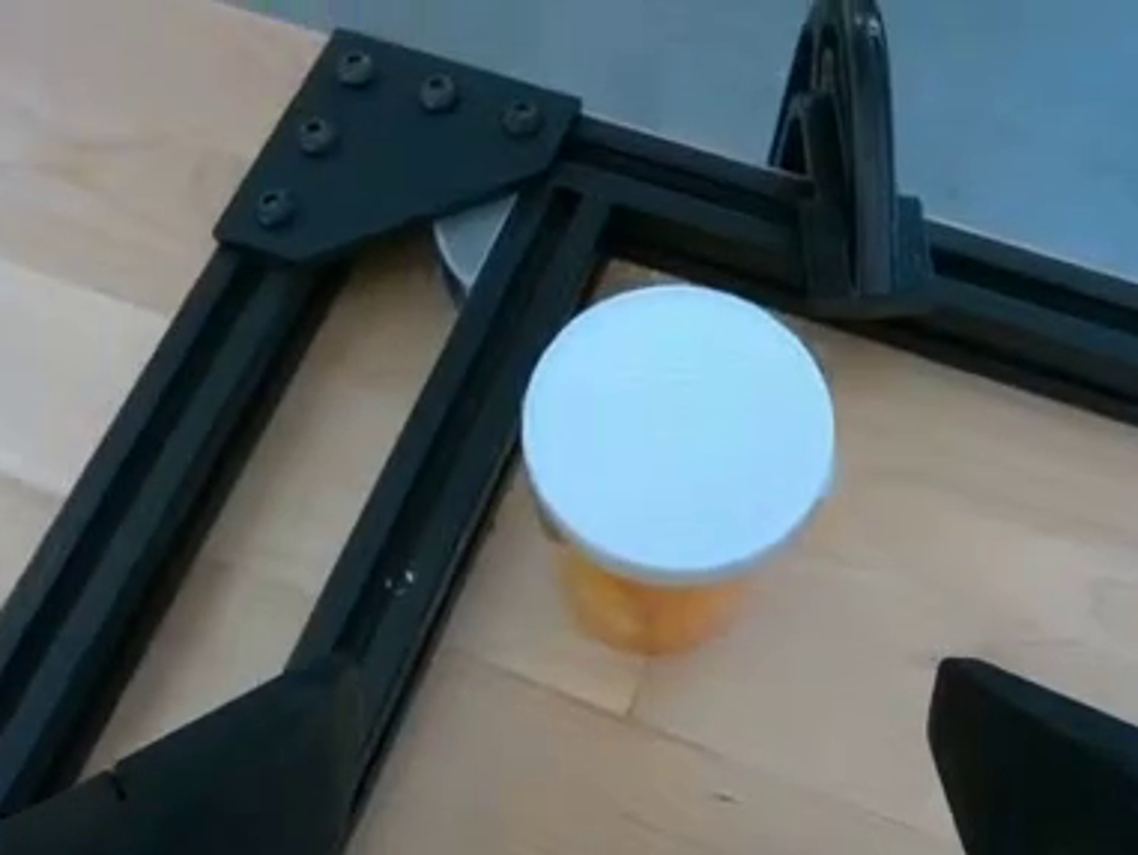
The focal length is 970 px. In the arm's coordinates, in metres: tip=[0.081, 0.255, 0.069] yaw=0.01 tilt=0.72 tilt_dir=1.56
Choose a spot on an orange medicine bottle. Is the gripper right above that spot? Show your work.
Orange medicine bottle: pixel (655, 584)
Going straight down, the gripper lands at: (600, 804)
Offset right in the picture ≈ 0.004 m
Offset up in the picture ≈ 0.024 m
Picture right, in the arm's axes = (cos(yaw), sin(yaw)) = (cos(0.01), sin(0.01)) = (1.000, 0.010)
Picture up, in the arm's axes = (-sin(yaw), cos(yaw)) = (-0.010, 1.000)
Move = offset right × picture right + offset up × picture up = 0.004 × (1.000, 0.010) + 0.024 × (-0.010, 1.000) = (0.004, 0.024) m
Target = tip + move = (0.081, 0.255) + (0.004, 0.024) = (0.085, 0.279) m
Distance to move = √(0.004² + 0.024²) = 0.024 m
Lined up (within 0.02 m)? 0.024 ≥ 0.02, so no
